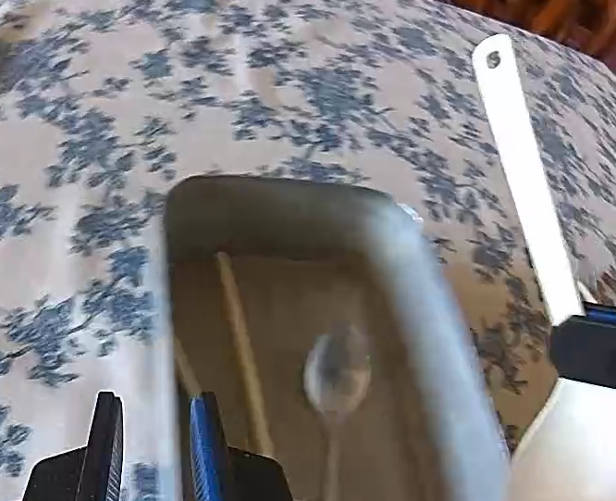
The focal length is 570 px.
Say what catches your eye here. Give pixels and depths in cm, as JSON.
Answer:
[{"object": "metal spoon", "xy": [336, 370], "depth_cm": 26.0}, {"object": "pale chopstick", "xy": [240, 324], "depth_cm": 25.9}, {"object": "grey rectangular tray", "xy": [406, 319], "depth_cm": 27.7}]

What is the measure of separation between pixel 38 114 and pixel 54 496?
0.297 meters

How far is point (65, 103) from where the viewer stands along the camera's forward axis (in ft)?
1.082

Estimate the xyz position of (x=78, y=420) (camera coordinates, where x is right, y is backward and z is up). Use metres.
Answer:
(-0.089, -0.204, -0.068)

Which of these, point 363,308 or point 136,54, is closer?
point 363,308

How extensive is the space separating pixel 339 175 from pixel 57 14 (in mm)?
274

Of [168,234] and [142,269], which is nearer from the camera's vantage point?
[168,234]

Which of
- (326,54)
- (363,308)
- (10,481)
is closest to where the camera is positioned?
(10,481)

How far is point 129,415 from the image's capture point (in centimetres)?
21.5

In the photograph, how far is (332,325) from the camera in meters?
0.277

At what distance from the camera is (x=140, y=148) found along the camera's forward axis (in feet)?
1.064

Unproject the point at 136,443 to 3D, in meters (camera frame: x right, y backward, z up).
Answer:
(-0.065, -0.208, -0.076)

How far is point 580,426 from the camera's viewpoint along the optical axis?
0.498 ft

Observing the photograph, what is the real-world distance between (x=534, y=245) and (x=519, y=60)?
0.575 metres

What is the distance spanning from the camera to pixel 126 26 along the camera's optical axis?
423 mm

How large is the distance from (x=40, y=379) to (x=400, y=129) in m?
0.319

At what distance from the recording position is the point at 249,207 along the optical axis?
0.851ft

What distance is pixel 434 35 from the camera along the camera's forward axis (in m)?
0.600
